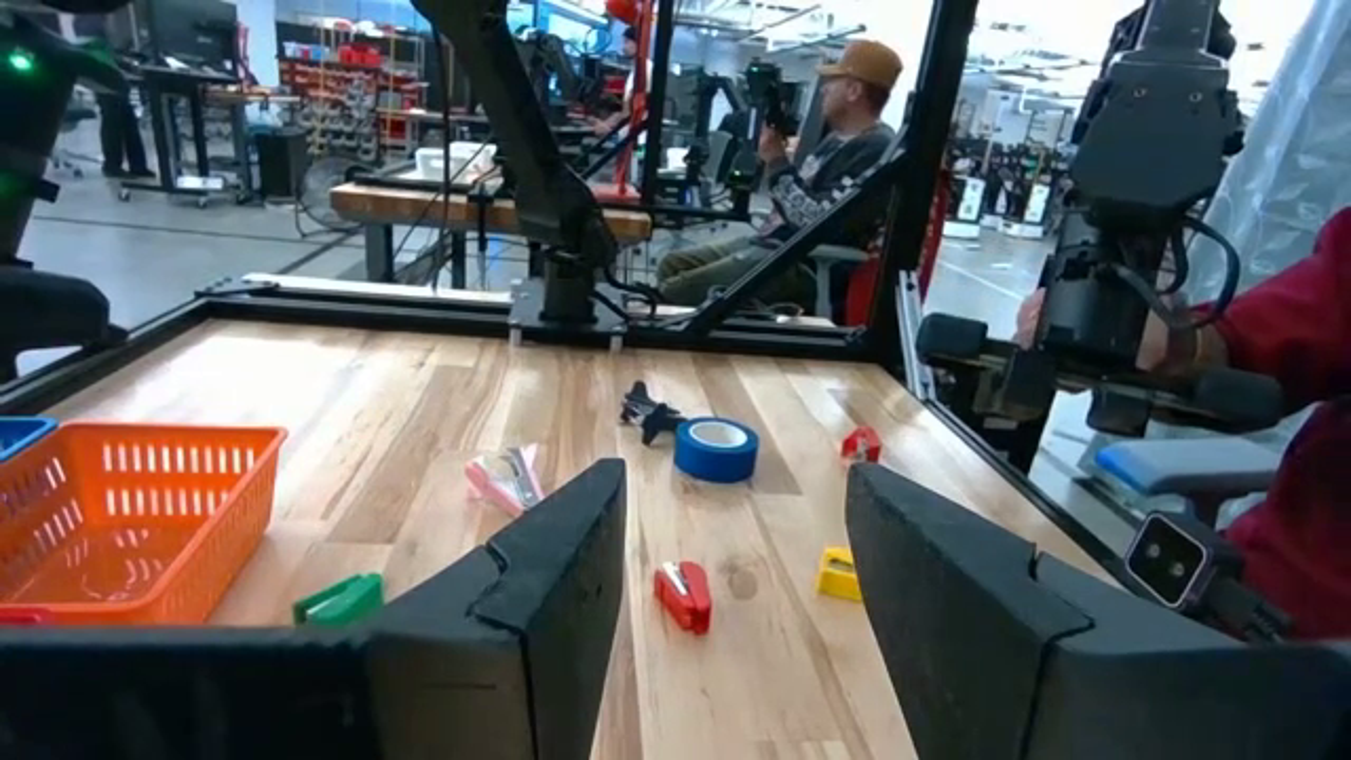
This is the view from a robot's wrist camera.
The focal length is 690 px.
Input: left or right: which way does the blue tape roll go to reach the blue basket at pixel (22, 429)?
Output: left
Input: Using the blue basket at pixel (22, 429) as the baseline, is the blue tape roll closer to the camera or farther from it?
Output: farther
Input: Is the blue tape roll less than 4.1 cm wide from edge to edge? Answer yes or no.
Output: no
Input: Taking the orange basket at pixel (134, 499) as reference, does the blue tape roll lie to the right or left of it in the picture?
Output: right
